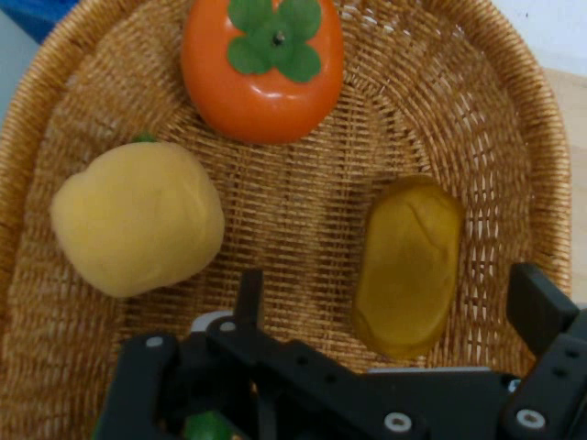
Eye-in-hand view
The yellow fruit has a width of 7.6 cm.
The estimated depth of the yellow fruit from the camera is 25.1 cm.
